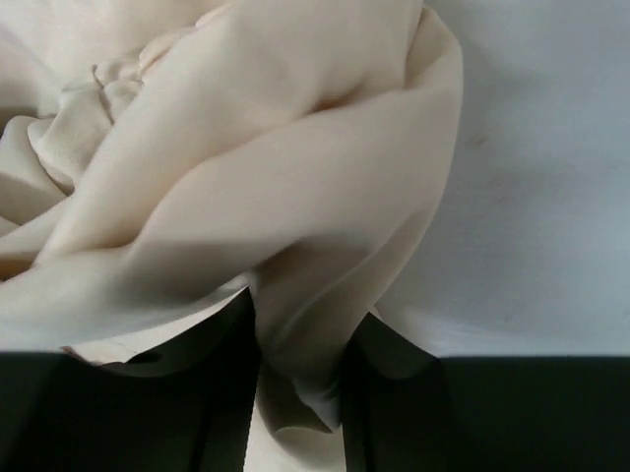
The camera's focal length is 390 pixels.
Which one is more distant from the lens: the surface at <516, 285> or the surface at <214, 431>? Reply in plain English.
I'd go with the surface at <516, 285>.
Camera distance of the surface at <224, 254> in metres? Reply in plain English.
About 0.096 metres from the camera.
Quick one: depth of the surface at <220, 37> in metres? Reply in plain English.
0.091 metres or so.
Let me know the depth of the surface at <445, 72>. In metres, please. Reply in plain English.
Somewhere near 0.098 metres.
